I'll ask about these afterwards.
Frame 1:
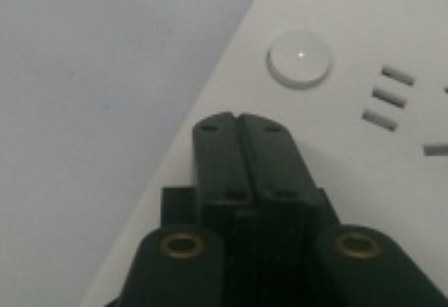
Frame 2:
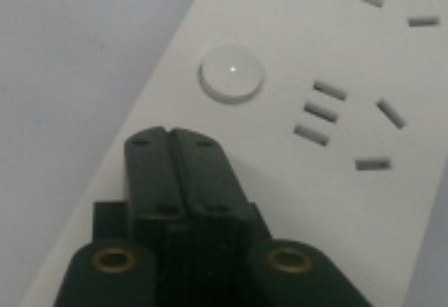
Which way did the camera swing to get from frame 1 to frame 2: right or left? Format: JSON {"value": "right"}
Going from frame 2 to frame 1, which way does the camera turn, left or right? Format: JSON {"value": "left"}
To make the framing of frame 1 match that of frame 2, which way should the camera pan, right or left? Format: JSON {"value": "right"}
